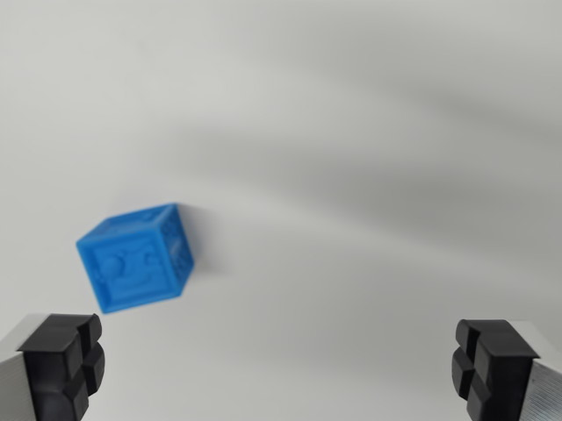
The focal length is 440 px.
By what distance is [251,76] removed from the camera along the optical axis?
1.007ft

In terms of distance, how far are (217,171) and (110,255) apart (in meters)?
0.09

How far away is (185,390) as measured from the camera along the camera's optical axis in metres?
0.38

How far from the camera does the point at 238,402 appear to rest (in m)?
0.38

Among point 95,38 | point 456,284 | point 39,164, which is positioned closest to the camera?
point 95,38

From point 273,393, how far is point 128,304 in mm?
155

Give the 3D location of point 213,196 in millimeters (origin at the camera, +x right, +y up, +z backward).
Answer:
(-55, 11, -331)

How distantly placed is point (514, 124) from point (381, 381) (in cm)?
22.9

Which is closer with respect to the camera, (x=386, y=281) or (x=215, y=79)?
(x=215, y=79)

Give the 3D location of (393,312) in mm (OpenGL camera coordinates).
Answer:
(85, -82, -360)

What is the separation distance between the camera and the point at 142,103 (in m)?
0.31

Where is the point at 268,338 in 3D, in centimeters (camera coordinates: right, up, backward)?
(-1.6, -10.3, -36.3)

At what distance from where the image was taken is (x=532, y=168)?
0.33 metres

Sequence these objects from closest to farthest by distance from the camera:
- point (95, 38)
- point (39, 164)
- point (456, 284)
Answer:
point (95, 38)
point (39, 164)
point (456, 284)

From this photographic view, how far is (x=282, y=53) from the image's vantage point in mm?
303

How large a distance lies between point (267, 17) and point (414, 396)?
1.061 feet

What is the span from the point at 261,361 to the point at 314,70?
0.767ft

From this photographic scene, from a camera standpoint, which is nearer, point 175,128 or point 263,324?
point 175,128

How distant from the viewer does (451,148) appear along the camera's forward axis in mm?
324

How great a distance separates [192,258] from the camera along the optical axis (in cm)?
34.2

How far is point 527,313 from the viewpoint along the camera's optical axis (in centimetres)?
36.4

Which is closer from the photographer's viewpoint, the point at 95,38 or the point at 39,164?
the point at 95,38

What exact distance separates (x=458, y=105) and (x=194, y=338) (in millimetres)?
269
